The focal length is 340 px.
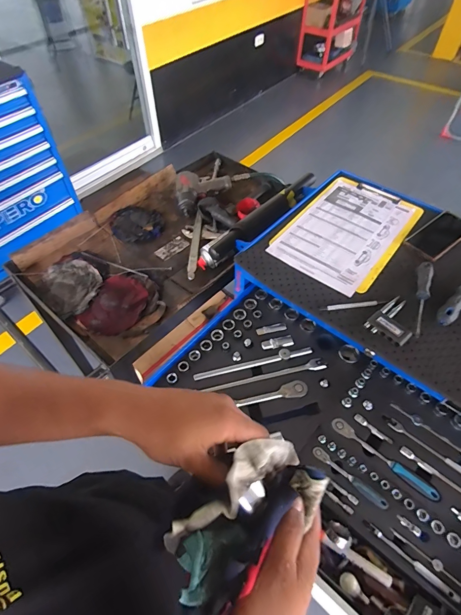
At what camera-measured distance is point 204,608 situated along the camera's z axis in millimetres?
269

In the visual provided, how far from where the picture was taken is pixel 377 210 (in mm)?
843

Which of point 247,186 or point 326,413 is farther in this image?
point 247,186

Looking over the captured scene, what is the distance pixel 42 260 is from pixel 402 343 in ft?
3.001

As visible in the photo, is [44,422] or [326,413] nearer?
[44,422]

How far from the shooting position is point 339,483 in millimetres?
556

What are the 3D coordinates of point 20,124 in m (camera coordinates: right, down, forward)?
(-0.906, -0.789, 1.474)

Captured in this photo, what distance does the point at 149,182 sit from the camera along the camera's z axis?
1101 mm

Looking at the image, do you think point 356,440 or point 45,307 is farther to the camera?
point 45,307

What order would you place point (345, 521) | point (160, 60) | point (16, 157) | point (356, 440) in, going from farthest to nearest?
point (160, 60)
point (16, 157)
point (356, 440)
point (345, 521)

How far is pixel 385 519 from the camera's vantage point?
1.730ft

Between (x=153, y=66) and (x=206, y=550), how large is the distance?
8.820 feet

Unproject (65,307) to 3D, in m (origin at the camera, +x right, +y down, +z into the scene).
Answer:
(-0.405, 0.001, 0.840)

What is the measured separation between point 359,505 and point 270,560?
1.114 ft

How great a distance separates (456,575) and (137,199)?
1134 mm

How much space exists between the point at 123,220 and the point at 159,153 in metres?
1.867

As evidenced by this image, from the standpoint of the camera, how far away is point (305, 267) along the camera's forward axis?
2.406ft

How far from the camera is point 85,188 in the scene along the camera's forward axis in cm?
245.4

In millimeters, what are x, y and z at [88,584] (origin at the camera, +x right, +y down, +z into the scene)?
(-110, 214, 263)

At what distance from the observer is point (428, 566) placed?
1.622ft

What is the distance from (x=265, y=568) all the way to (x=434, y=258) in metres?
0.704

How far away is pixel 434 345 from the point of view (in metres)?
0.623

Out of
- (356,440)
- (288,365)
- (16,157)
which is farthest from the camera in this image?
(16,157)
